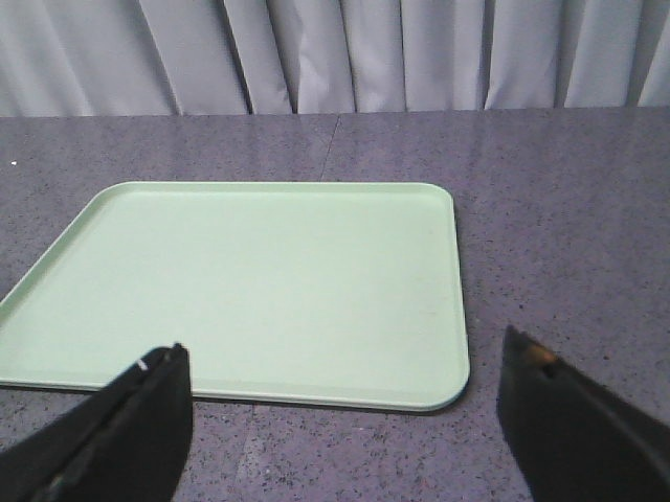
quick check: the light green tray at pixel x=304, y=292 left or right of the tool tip left
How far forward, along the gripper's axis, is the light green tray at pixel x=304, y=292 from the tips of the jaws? ~287 millimetres
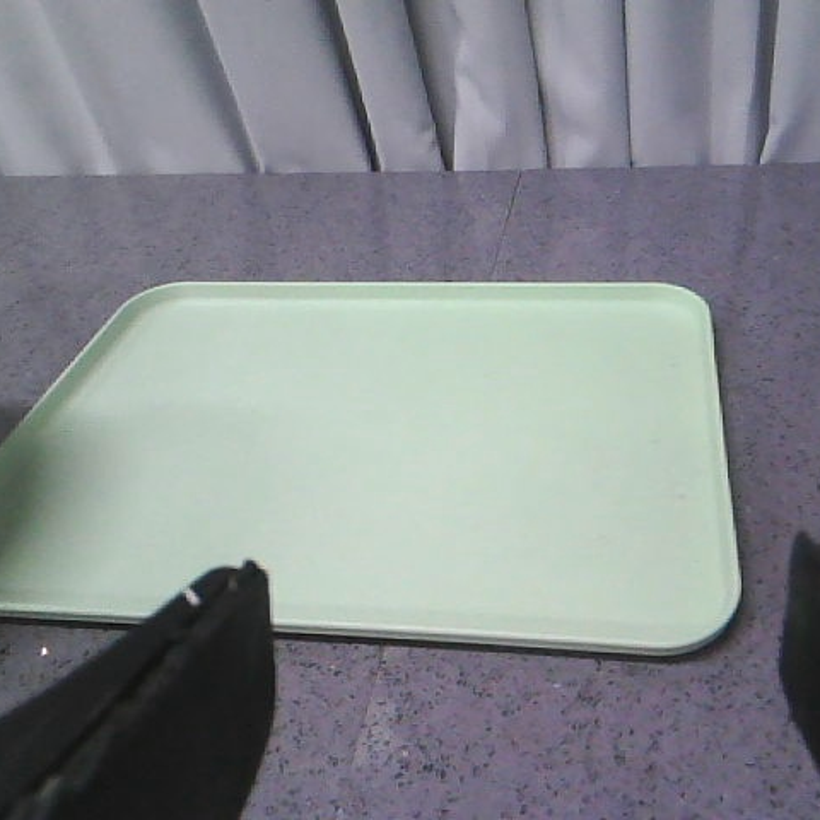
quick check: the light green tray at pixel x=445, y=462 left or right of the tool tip left
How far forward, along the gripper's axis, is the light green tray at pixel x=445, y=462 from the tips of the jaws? ~289 millimetres
